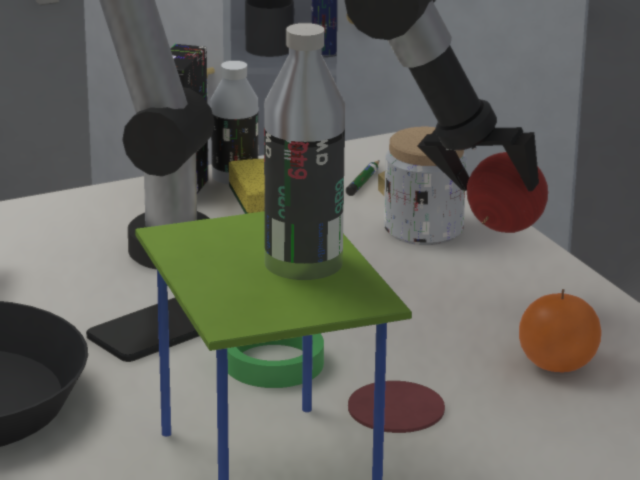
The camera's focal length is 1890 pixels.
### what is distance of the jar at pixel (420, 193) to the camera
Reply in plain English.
From the look of it, the jar at pixel (420, 193) is 6.8ft from the camera.

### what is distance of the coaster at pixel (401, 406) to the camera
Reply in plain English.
From the look of it, the coaster at pixel (401, 406) is 5.8ft from the camera.

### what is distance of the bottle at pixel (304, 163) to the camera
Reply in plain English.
From the look of it, the bottle at pixel (304, 163) is 5.0ft from the camera.

